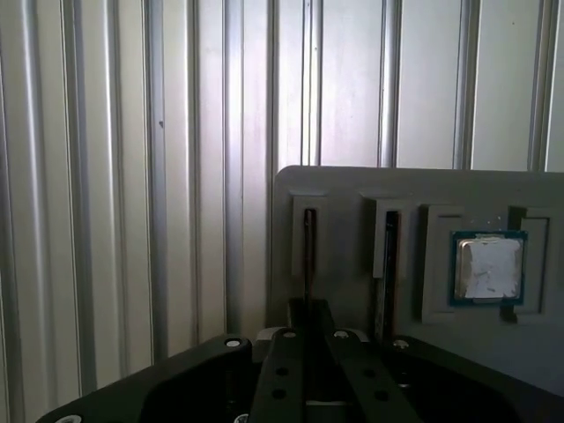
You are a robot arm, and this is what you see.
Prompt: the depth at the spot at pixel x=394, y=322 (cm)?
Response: roughly 15.7 centimetres

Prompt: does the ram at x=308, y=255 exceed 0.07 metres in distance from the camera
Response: yes

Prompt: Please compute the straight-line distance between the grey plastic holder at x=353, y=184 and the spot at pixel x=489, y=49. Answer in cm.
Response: roughly 9.7 centimetres

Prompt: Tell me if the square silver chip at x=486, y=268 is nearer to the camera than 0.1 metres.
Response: no

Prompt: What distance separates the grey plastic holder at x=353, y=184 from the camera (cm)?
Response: roughly 17.0 centimetres

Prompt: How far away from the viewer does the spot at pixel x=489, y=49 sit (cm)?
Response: roughly 17.3 centimetres

